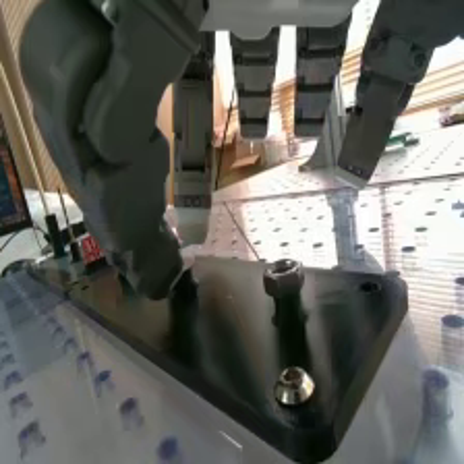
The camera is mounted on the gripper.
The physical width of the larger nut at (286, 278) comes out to 13 millimetres.
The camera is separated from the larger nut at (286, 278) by 90 millimetres.
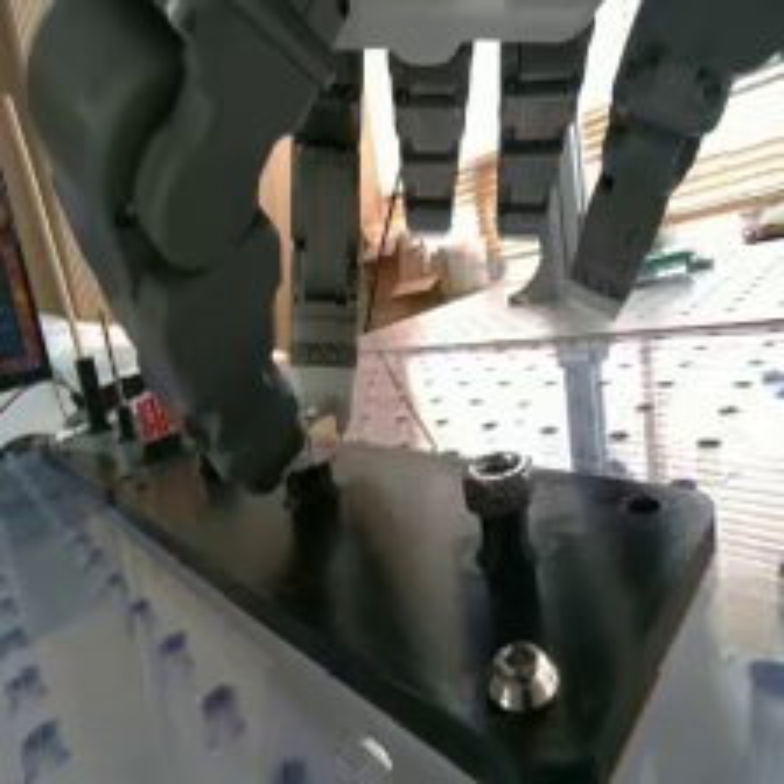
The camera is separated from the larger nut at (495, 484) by 86 millimetres.
